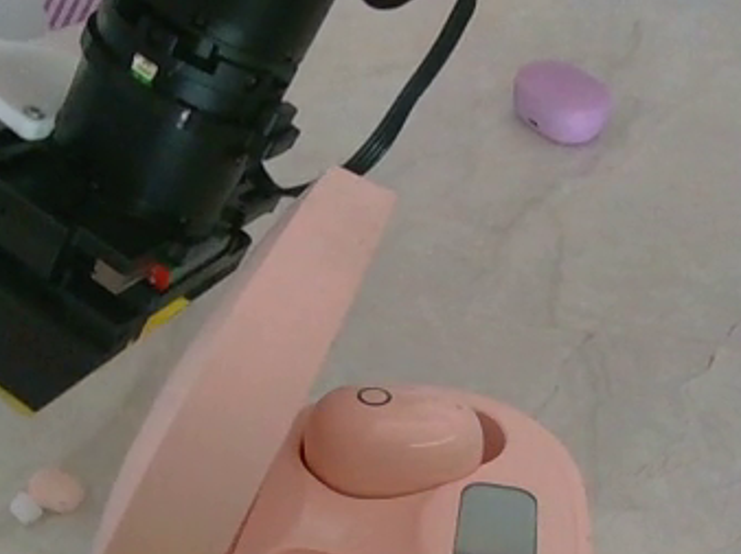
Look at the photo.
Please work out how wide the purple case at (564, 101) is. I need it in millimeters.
Close to 53 millimeters.
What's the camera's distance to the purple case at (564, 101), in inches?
Its depth is about 18.9 inches.
